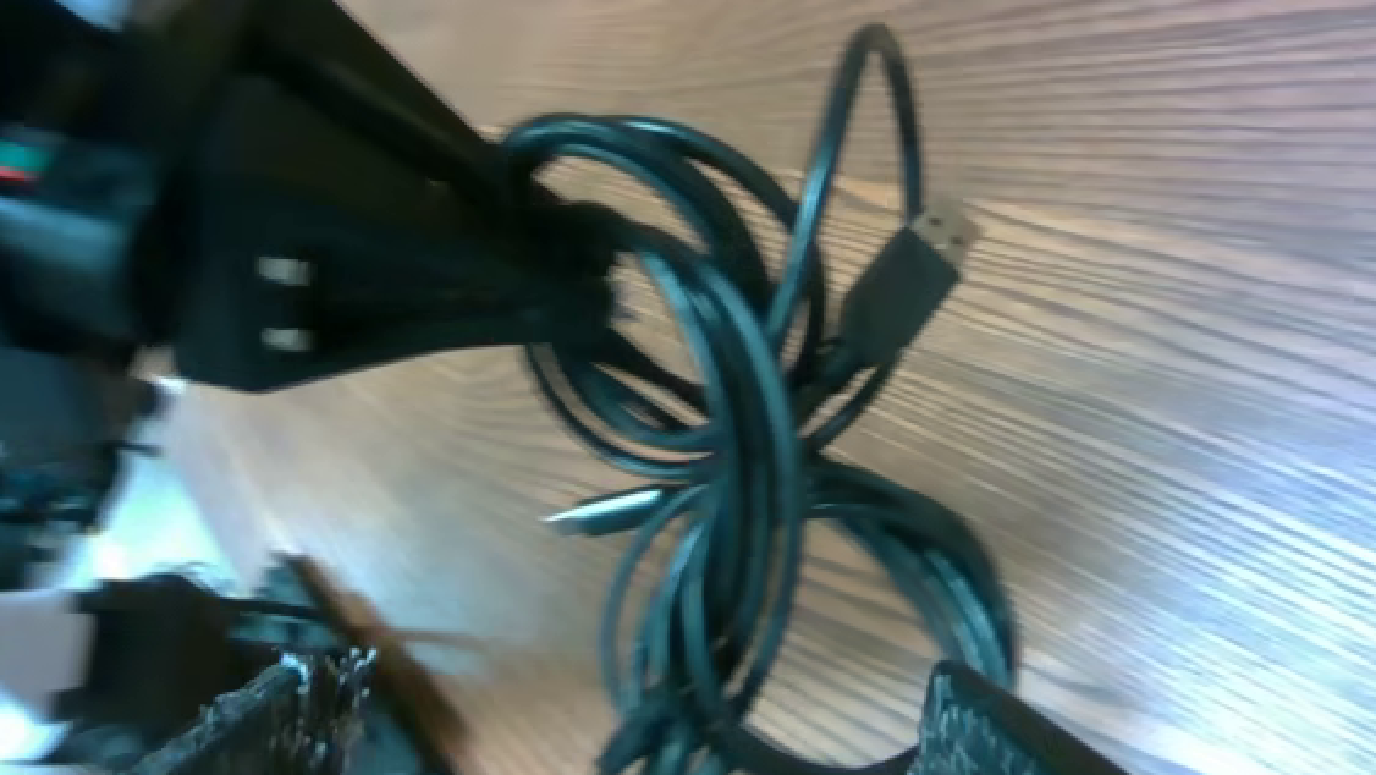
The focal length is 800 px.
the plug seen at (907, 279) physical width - 1.5 cm
